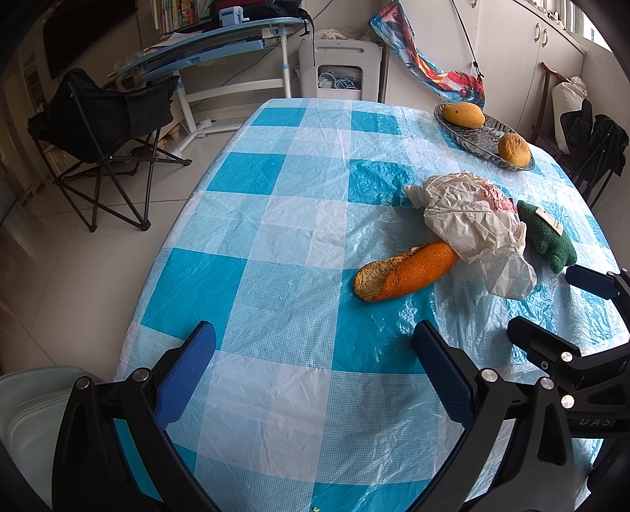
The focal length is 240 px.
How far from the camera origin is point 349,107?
0.840 feet

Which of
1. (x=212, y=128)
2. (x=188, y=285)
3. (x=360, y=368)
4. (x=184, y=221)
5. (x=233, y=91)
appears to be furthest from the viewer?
(x=212, y=128)

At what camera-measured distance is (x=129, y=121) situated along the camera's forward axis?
518 mm

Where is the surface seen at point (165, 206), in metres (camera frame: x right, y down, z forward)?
(-0.581, -0.196, 0.816)

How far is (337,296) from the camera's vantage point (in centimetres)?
12.2

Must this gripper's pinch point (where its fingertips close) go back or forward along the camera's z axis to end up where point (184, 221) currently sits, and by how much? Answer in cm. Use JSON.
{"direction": "forward", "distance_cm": 2.3}

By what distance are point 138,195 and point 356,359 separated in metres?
1.166

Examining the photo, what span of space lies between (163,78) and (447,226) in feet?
4.451

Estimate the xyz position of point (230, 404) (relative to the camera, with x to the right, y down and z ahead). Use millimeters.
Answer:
(-37, 67, 90)

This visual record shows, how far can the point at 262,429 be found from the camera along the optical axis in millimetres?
83

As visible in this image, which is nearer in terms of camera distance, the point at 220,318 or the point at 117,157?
the point at 220,318

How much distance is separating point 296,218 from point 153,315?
0.106m

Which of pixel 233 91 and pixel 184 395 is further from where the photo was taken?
pixel 233 91

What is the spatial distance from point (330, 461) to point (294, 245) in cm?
11.5

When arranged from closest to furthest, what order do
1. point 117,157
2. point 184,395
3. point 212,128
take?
point 184,395, point 117,157, point 212,128

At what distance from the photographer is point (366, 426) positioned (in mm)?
84

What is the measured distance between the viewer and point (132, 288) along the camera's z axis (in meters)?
0.613

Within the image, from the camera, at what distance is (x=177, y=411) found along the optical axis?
6.1 cm

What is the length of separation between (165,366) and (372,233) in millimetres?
128

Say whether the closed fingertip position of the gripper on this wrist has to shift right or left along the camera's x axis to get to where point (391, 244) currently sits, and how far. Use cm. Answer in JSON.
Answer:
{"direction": "right", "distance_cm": 4.7}

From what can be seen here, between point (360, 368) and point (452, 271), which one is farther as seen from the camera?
point (452, 271)

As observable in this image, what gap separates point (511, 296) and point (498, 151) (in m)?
0.202

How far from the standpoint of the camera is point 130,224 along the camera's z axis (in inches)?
30.33

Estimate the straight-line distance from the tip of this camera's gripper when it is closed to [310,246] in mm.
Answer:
41

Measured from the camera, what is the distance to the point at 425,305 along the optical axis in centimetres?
11.7

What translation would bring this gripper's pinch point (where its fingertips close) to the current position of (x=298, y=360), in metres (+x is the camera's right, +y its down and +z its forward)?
(-0.006, 0.013, -0.028)

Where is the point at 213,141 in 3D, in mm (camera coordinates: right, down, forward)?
(-528, -604, 1099)
